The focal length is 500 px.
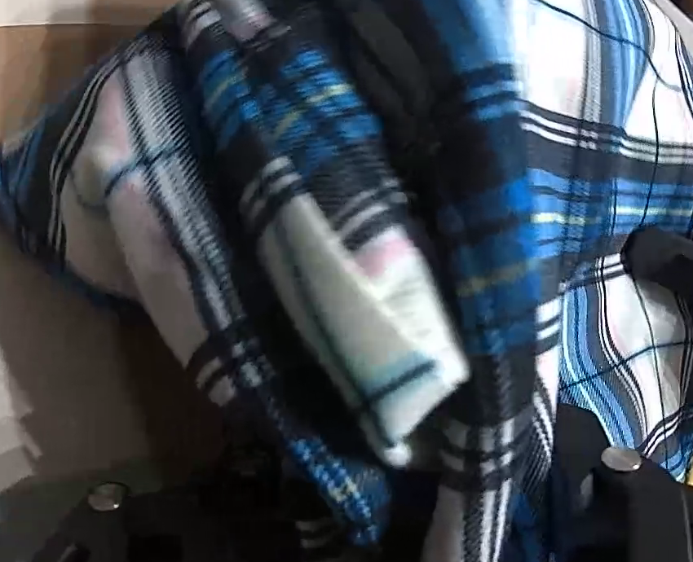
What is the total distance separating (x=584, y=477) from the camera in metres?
0.076

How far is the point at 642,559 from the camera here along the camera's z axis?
0.052 meters

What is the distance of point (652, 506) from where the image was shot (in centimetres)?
6.2

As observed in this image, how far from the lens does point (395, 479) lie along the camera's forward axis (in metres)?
0.073

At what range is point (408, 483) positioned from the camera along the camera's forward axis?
0.073 metres

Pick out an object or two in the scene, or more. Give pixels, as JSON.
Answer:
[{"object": "plaid garment", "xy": [404, 192]}]

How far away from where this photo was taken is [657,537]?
55mm

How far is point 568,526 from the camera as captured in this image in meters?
0.069
